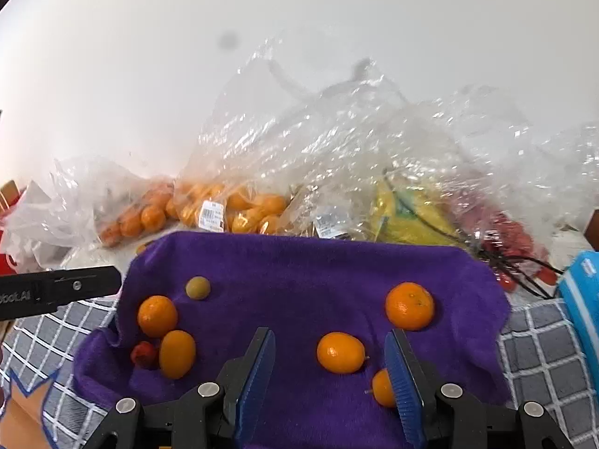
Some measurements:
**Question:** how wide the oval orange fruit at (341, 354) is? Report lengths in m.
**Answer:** 0.036 m

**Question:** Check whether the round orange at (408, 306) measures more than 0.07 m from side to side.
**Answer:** nope

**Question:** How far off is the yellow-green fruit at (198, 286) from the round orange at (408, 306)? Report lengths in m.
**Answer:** 0.198 m

